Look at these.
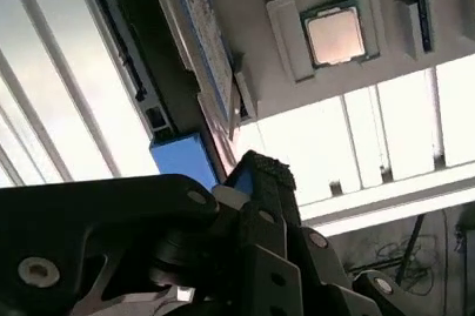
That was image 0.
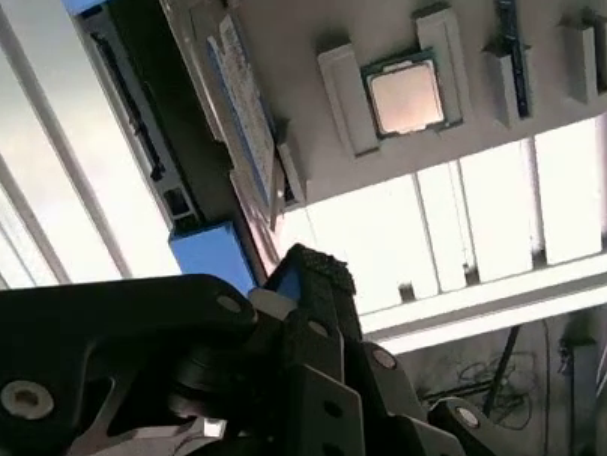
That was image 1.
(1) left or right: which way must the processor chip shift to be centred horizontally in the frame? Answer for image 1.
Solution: Left
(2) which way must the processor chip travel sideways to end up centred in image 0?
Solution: Left
